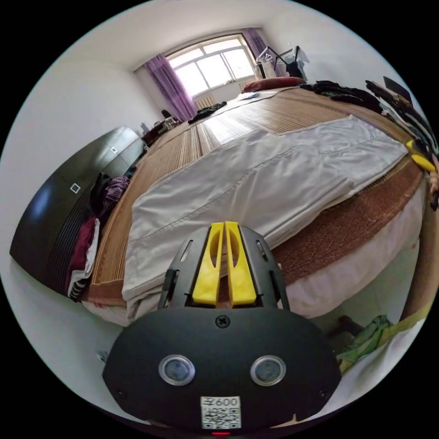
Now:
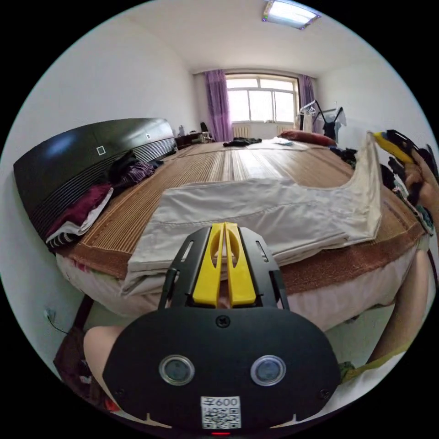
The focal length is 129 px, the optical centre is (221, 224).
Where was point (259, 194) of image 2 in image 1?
[226, 163]
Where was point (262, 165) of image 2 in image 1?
[230, 127]
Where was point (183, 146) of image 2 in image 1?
[152, 142]
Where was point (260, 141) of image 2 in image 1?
[225, 103]
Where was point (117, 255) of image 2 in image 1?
[117, 285]
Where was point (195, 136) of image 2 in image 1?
[160, 126]
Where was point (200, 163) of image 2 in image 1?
[168, 152]
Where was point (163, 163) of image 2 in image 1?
[136, 168]
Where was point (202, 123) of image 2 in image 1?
[163, 111]
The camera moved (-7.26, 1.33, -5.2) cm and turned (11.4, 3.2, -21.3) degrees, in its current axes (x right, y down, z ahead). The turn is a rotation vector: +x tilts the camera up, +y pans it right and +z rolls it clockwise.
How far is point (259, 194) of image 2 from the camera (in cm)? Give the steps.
Same point in image 1: (226, 163)
Lens distortion: small
With the camera's turn undone = (226, 163) rotated by (-11.4, -3.2, 21.3) degrees = (235, 196)
Disparity in x = 235 - 259 = -24 px
Pixels from centre = 235 - 221 = 14 px
Depth = (focal length · move right - pixels from centre · move ahead) / disparity = (129 · (-7.26) - 14 · (-5.2)) / (-24) = (-936.54 - (-72.8)) / (-24) = -863.74 / (-24) = 36.0 cm
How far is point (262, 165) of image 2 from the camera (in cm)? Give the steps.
Same point in image 1: (230, 127)
Lens distortion: too large to triangulate
Depth by eye ≈ 68.2 cm
